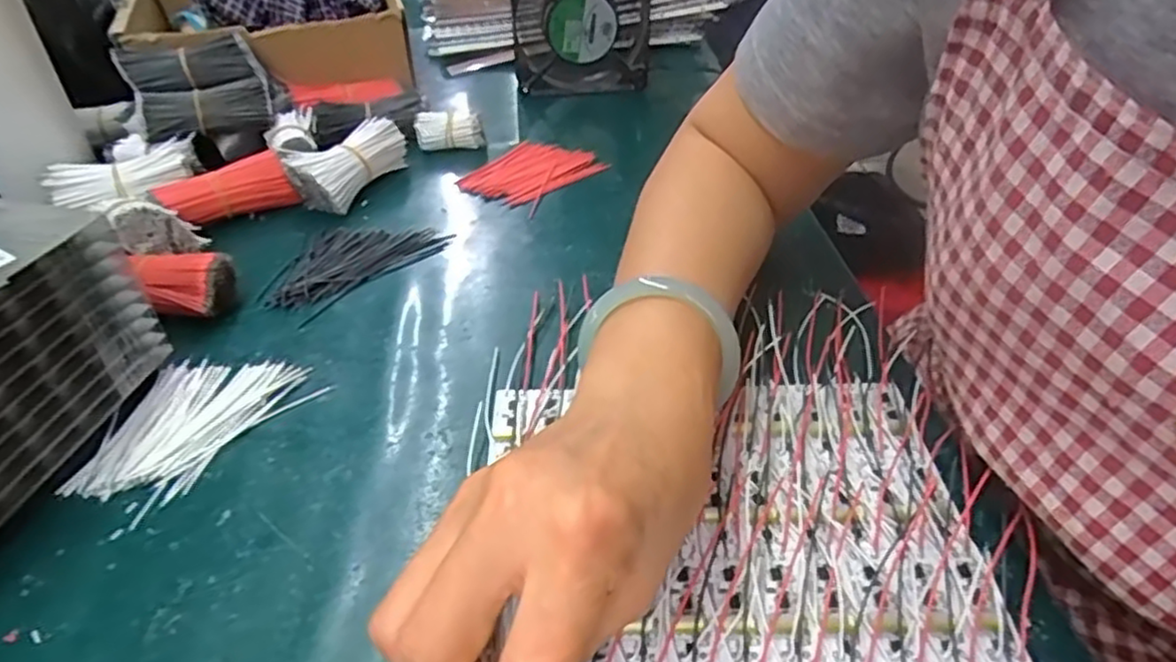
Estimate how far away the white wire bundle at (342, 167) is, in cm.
50.6
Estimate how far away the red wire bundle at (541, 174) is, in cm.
53.2
